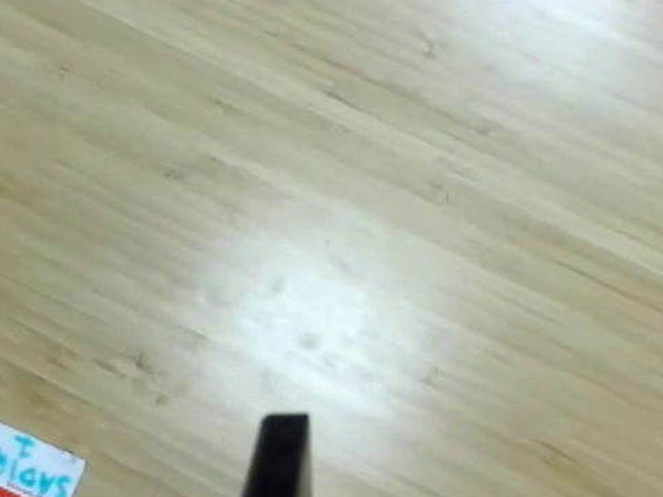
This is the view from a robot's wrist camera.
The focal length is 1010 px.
Need depth of the spot at (155,456) from the camera. No need to be exact. 42 cm
At what distance from the camera does the spot at (110,109) appear? No need to be exact. 45 cm
Could you estimate how far the spot at (136,374) is from the camera? No need to be exact. 43 cm
In this picture, how far from the camera is the spot at (474,413)? No need to be exact. 40 cm
Give me the depth of the spot at (326,409). No need to be exact. 41 cm
What's the camera's distance to the spot at (588,220)? No need to be exact. 41 cm
